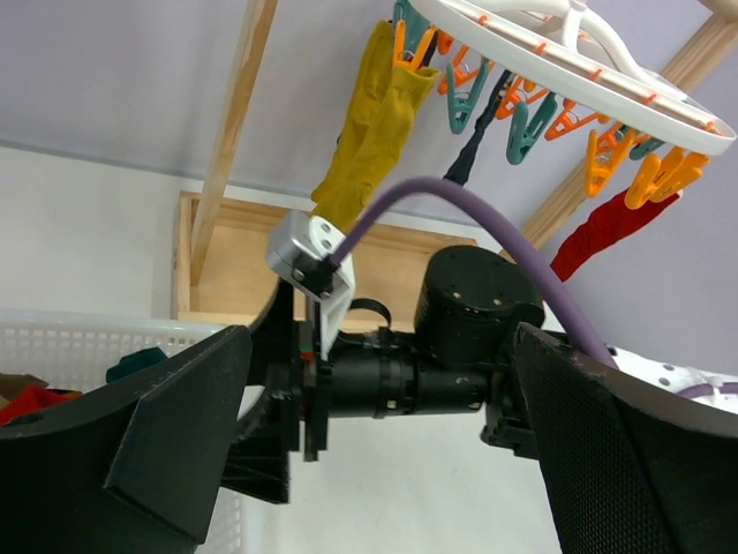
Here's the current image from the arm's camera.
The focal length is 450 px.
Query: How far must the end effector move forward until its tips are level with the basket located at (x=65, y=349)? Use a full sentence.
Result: The approach-axis offset between the TCP and the basket located at (x=65, y=349) is 139 mm.
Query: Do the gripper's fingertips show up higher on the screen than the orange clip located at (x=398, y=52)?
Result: No.
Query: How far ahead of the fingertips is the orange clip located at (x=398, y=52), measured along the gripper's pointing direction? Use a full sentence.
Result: Moving straight along its axis, the tool tip reaches the level of the orange clip located at (x=398, y=52) after 326 mm.
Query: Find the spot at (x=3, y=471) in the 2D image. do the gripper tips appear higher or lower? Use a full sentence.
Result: In the 2D image, the gripper tips appear higher than the spot at (x=3, y=471).
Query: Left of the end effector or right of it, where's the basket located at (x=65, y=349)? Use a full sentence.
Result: The side of the gripper that the basket located at (x=65, y=349) is on is the left.
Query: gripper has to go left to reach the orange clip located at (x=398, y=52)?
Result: No.
